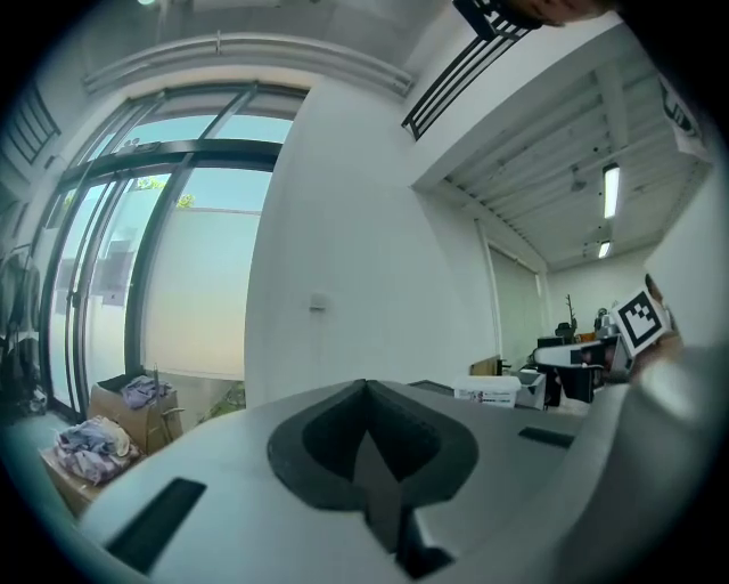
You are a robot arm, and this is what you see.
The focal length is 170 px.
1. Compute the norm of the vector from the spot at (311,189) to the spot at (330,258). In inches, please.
19.5
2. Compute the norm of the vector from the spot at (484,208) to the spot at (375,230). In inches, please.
71.4
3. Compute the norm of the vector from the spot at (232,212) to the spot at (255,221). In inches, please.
8.1
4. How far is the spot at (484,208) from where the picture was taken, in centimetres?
183.3
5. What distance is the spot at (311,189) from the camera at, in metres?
0.993
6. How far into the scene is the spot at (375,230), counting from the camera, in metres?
1.140
